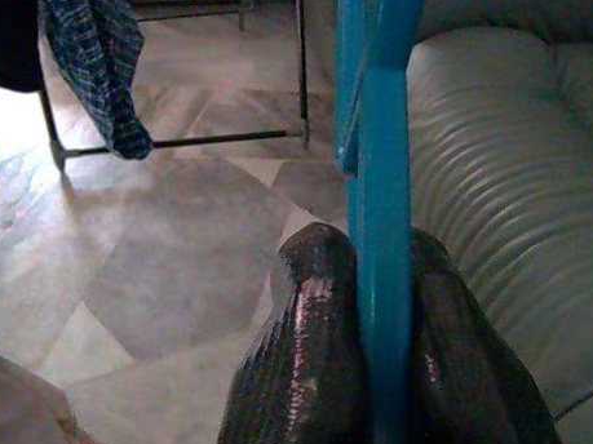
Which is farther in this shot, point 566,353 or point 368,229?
point 566,353

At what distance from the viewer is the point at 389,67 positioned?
7.8 centimetres

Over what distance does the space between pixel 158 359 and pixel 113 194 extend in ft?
1.212

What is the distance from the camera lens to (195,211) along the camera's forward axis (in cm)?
100.6

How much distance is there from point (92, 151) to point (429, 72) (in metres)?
0.684

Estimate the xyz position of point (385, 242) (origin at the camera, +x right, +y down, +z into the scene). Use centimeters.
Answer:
(1.2, 0.3, 6.8)

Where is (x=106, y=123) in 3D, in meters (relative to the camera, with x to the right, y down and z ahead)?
(-0.200, -0.104, 0.561)

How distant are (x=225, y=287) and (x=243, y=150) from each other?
34.8 cm

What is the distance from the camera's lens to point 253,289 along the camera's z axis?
89.6cm

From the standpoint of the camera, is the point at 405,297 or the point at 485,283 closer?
the point at 405,297

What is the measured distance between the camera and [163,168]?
3.541 feet

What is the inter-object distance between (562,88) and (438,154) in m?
0.221

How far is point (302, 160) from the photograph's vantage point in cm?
110.7

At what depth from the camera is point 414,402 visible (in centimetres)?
6.1

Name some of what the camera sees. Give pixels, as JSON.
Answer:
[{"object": "blue hanger", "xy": [376, 174]}]

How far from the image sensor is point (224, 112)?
3.920ft

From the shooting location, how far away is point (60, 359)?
80.1 centimetres

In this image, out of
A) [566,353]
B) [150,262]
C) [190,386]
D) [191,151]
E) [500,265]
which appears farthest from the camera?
[191,151]
